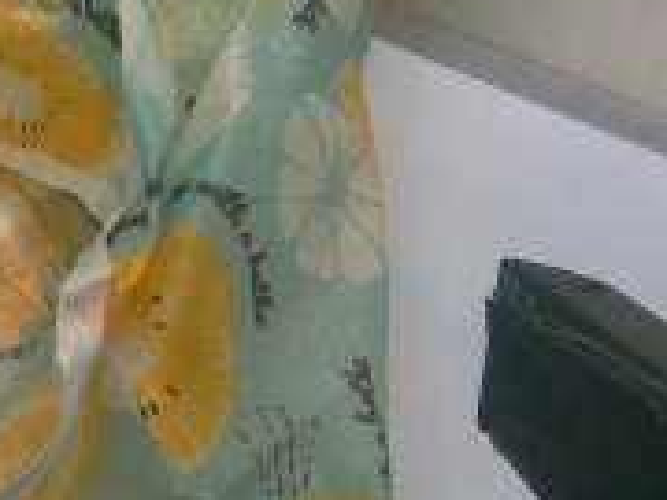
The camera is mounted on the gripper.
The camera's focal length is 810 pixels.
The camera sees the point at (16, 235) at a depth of 16cm.
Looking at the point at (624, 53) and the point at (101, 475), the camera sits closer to the point at (101, 475).
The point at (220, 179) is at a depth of 14cm.
